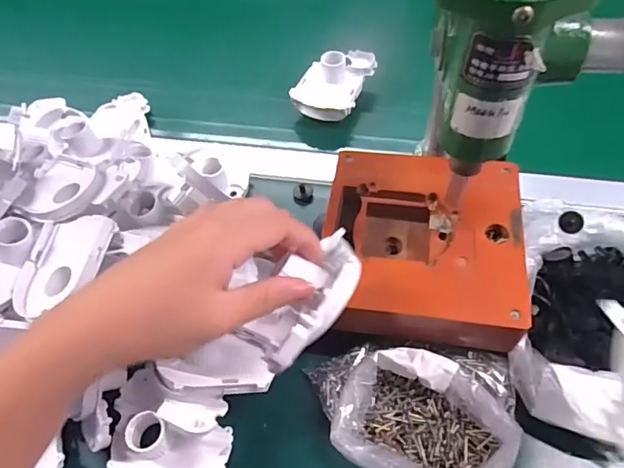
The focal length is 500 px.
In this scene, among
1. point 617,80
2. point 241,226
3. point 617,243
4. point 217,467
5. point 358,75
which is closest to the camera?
point 241,226

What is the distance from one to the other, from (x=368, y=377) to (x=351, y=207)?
139 millimetres

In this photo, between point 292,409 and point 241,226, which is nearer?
point 241,226

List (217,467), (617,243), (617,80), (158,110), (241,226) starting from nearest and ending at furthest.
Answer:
(241,226)
(217,467)
(617,243)
(617,80)
(158,110)

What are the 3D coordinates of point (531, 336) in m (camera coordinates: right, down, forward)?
(0.164, 0.077, 0.372)

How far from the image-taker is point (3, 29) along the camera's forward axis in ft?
4.153

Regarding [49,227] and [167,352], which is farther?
[49,227]

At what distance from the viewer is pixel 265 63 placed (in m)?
1.672

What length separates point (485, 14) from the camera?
0.727 feet

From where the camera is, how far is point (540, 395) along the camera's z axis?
346mm

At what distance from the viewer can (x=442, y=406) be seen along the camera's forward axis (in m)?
0.368

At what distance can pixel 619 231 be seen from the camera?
413mm

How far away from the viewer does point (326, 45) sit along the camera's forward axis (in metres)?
1.657

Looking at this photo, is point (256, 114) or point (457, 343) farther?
point (256, 114)

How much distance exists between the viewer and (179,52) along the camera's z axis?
1.544 metres

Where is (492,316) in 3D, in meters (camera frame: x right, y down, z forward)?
(0.125, 0.057, 0.343)

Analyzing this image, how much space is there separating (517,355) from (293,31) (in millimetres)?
1498

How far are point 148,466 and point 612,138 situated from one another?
1104 millimetres

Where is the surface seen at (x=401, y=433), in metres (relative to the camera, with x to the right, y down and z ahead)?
(0.065, 0.144, 0.359)

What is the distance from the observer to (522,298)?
34.4 cm

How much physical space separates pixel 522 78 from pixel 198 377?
0.893 ft

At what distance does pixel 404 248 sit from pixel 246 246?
196mm

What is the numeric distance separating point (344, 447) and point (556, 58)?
272 millimetres
